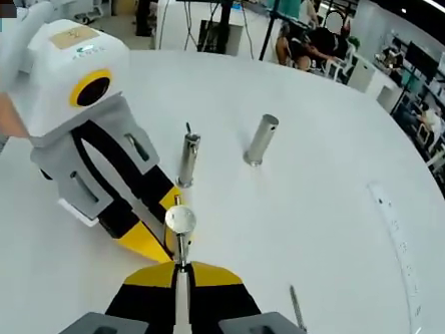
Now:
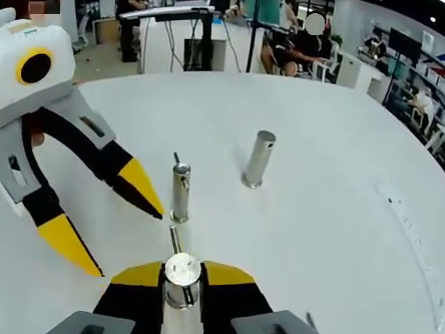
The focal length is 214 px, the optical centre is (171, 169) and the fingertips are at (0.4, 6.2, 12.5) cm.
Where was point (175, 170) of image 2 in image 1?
[187, 137]
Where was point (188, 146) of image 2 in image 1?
[198, 121]
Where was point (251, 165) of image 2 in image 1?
[253, 145]
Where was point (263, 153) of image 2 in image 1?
[265, 134]
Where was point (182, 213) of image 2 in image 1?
[187, 178]
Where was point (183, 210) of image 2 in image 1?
[189, 175]
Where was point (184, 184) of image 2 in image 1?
[193, 150]
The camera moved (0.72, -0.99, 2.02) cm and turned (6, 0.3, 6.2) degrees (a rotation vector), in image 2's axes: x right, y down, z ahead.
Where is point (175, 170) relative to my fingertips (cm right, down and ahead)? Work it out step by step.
Same point in image 1: (187, 137)
Lens distortion: small
Without the rotation = (187, 137) rotated by (-6, -0.3, -6.2) degrees = (183, 158)
Disparity in y = 158 − 170 = -12 px
Pixels from centre = 158 − 169 = -11 px
Depth = (focal length × move down − pixels from centre × move ahead) ÷ disparity = (214 × (-0.99) − (-11) × 2.02) ÷ (-12) = (-211.86 − (-22.22)) ÷ (-12) = -189.64 ÷ (-12) = 15.8 cm
Right of the camera = (x − centre x) × depth ÷ focal length = (175 − 171) × 15.8 ÷ 214 = 0.3 cm
Down from the camera = (y − centre y) × depth ÷ focal length = (170 − 169) × 15.8 ÷ 214 = 0.1 cm
From the fingertips = (right, down, depth) − fingertips = (0.3, 0.1, 15.8) − (0.4, 6.2, 12.5) = (-0.1, -6.1, 3.3) cm
If I closed now, would that point be between the fingertips? no
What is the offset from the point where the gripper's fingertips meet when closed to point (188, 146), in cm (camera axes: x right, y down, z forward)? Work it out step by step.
Same point in image 1: (198, 121)
Lens distortion: small
Without the rotation = (198, 121) rotated by (-6, -0.3, -6.2) degrees = (192, 142)
Disparity in x = 192 − 188 = 4 px, too small to triangulate
Estimated depth ≈ 28.5 cm
Right of the camera = (x − centre x) × depth ÷ focal length = (188 − 171) × 28.5 ÷ 214 = 2.3 cm
Down from the camera = (y − centre y) × depth ÷ focal length = (146 − 169) × 28.5 ÷ 214 = -3.1 cm
From the fingertips = (right, down, depth) − fingertips = (2.3, -3.1, 28.5) − (0.4, 6.2, 12.5) = (1.9, -9.3, 16.0) cm
If I closed now, would that point be between the fingertips? no
